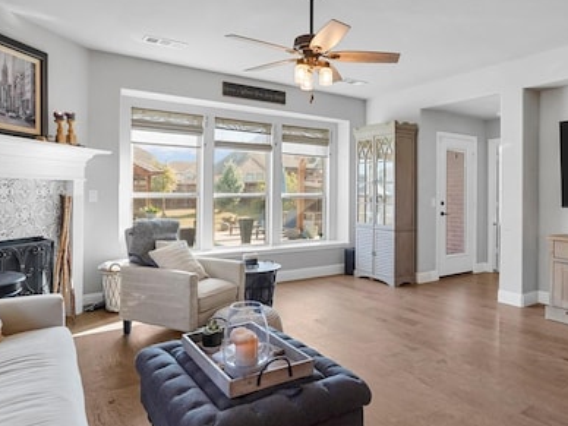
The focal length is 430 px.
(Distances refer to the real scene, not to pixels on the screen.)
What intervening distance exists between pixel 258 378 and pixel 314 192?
4.81 m

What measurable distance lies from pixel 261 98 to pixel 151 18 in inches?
82.8

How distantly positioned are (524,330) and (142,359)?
10.5 ft

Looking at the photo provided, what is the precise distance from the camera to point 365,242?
595 centimetres

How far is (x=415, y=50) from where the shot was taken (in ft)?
13.4

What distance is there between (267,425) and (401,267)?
13.9 ft

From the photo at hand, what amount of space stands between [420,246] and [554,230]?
5.62 feet

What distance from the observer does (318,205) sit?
648 centimetres

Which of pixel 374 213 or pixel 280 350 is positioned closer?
pixel 280 350

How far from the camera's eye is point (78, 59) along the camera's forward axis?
172 inches

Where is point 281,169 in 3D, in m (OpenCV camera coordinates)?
(-0.01, -0.63, 6.06)

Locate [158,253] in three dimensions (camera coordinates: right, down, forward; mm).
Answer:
(-1033, 333, 3762)

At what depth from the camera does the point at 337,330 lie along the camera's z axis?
151 inches

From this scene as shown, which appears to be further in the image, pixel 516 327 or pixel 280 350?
pixel 516 327

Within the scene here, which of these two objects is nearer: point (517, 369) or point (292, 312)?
point (517, 369)

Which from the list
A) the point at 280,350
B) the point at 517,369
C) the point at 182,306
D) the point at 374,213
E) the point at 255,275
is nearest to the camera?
the point at 280,350

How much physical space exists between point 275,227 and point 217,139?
143cm

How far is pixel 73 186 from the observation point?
4.30 meters

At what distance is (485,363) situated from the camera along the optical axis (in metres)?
2.99

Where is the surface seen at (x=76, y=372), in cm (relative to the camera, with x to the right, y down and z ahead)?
(-94, 72, 213)

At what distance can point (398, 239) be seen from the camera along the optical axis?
5497 mm

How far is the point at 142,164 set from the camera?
16.9 ft

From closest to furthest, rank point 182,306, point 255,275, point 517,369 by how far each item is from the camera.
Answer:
point 517,369, point 182,306, point 255,275
